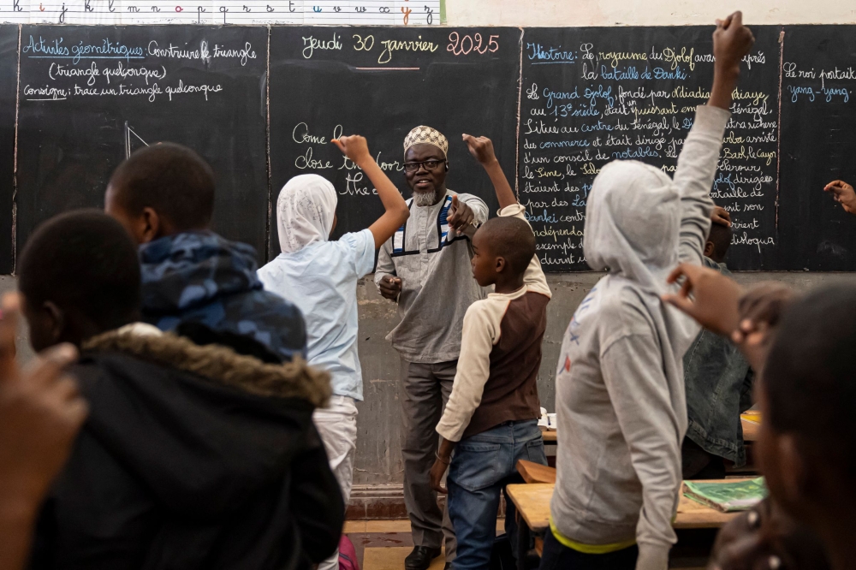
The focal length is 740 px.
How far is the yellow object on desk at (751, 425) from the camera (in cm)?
293.4
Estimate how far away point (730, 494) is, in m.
2.00
